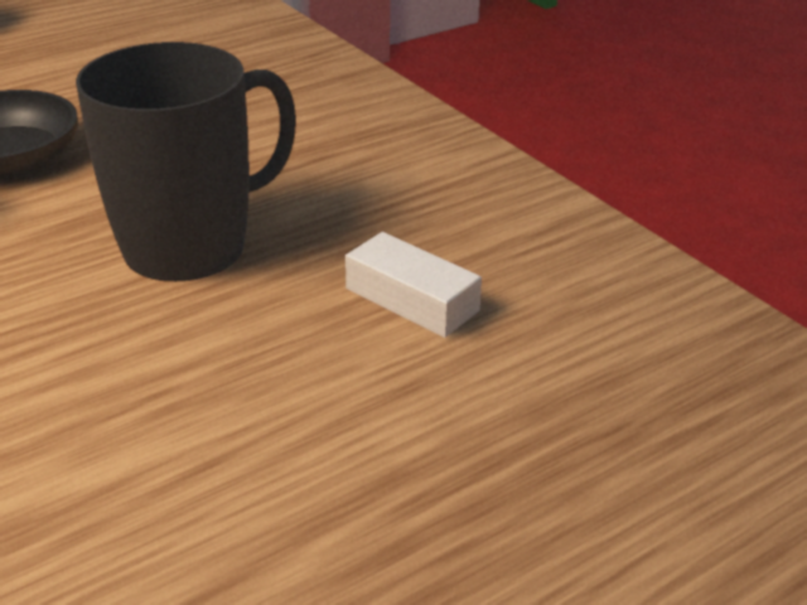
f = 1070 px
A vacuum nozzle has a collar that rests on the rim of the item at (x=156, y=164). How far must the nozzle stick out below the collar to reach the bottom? Approximately 10.0 cm
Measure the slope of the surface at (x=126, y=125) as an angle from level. Approximately 90 degrees
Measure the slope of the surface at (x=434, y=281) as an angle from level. Approximately 0 degrees
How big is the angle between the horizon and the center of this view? Approximately 36 degrees
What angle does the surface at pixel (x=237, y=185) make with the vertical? Approximately 4 degrees
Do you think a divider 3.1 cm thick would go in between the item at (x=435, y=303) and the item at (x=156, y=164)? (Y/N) Y
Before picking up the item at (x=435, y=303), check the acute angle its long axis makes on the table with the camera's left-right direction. Approximately 39 degrees
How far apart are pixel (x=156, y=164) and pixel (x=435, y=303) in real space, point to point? Approximately 15.7 cm
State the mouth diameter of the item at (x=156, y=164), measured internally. Approximately 8.2 cm
